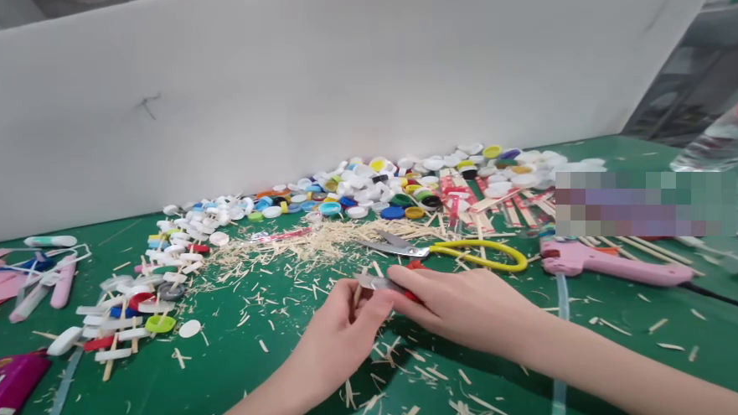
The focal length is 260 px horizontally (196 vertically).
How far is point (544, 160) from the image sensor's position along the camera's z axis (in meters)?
0.574

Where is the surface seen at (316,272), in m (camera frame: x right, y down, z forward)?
(-0.073, 0.119, 0.346)

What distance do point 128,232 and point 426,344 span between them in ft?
2.108

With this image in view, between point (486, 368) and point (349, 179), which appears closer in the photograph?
point (486, 368)

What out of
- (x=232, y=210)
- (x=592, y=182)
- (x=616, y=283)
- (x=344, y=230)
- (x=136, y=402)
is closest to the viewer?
(x=136, y=402)

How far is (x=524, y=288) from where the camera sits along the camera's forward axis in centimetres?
31.6

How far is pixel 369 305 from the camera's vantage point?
189mm

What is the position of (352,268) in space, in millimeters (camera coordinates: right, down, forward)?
(-24, 111, 352)

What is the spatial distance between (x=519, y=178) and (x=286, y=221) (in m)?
0.417

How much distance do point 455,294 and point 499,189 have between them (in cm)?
34.9

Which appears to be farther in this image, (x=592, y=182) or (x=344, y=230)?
(x=592, y=182)

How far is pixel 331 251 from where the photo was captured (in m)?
0.386

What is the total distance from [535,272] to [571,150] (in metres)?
0.465

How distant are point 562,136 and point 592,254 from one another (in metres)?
0.474

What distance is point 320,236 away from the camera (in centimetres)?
42.1

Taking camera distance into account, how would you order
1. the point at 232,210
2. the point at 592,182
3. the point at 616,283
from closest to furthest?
the point at 616,283, the point at 232,210, the point at 592,182

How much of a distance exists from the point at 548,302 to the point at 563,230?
1.277 feet

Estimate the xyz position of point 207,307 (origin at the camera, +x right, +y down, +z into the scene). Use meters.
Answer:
(-0.210, 0.171, 0.288)

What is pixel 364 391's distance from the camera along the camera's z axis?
20.1 cm

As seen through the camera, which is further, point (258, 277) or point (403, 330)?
point (258, 277)

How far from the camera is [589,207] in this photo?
1.973 feet

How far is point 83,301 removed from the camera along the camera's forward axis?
0.993 ft

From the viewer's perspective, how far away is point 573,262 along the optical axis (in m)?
0.324
